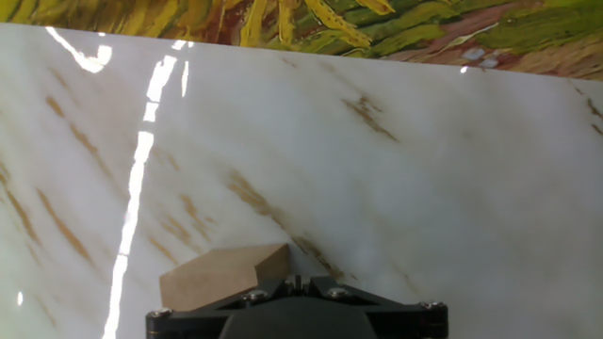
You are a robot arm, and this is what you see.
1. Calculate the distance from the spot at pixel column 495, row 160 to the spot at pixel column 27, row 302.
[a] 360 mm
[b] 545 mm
a
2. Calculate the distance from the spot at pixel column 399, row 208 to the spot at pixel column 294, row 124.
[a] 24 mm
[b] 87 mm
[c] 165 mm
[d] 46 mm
b
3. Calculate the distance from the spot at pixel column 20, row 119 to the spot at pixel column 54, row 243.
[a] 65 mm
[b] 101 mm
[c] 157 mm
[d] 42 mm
b
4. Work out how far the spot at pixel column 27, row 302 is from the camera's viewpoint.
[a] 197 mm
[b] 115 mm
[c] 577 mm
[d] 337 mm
d
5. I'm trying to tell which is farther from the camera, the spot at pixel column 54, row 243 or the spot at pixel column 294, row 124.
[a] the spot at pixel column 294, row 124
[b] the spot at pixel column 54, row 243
b
